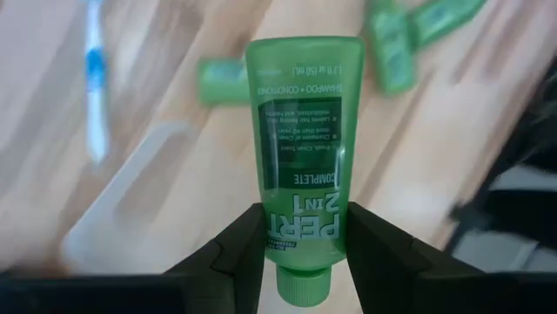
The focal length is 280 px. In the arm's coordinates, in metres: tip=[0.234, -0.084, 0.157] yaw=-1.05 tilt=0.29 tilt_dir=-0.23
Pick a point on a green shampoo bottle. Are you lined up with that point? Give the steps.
Green shampoo bottle: pixel (300, 170)
Where the gripper would land: (306, 208)
Offset right in the image ≈ -0.009 m
Offset up in the image ≈ 0.019 m
Image right, in the arm's axes = (cos(yaw), sin(yaw)) = (cos(-1.05), sin(-1.05)) = (0.498, -0.867)
Image up, in the arm's axes = (-sin(yaw), cos(yaw)) = (0.867, 0.498)
Move = offset right × image right + offset up × image up = -0.009 × (0.498, -0.867) + 0.019 × (0.867, 0.498) = (0.012, 0.017) m
New position = tip + move = (0.234, -0.084) + (0.012, 0.017) = (0.246, -0.067) m
Distance to move = √(0.012² + 0.017²) = 0.021 m
Lined up (within 0.02 m)? 0.021 ≥ 0.02, so no
